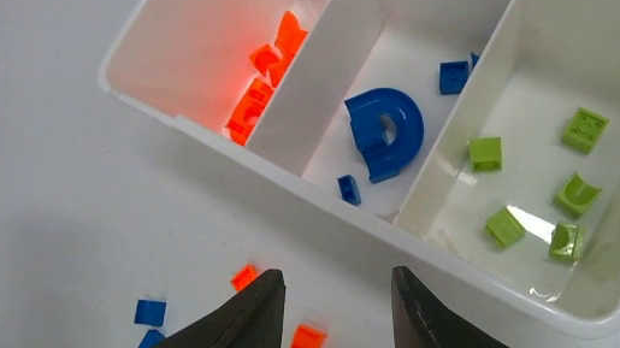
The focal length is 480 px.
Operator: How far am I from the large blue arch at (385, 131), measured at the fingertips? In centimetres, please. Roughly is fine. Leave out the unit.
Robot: 15
